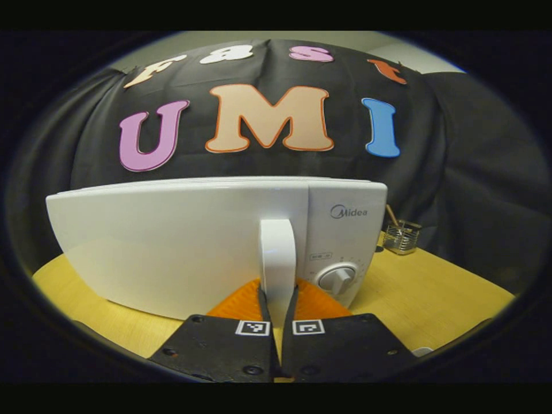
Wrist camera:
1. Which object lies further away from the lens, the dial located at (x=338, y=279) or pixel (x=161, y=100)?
pixel (x=161, y=100)
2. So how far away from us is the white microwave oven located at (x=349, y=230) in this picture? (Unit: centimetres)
roughly 13.2 cm
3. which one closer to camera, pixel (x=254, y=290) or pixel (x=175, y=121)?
pixel (x=254, y=290)
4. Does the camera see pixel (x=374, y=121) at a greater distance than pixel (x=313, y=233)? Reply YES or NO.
YES
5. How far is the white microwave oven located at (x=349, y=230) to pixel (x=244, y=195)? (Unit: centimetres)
roughly 8.3 cm
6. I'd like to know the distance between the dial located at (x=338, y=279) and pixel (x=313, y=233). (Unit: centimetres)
roughly 5.4 cm
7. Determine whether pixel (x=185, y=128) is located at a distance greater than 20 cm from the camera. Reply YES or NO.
YES
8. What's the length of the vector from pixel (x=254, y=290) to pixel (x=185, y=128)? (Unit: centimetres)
roughly 53.4 cm
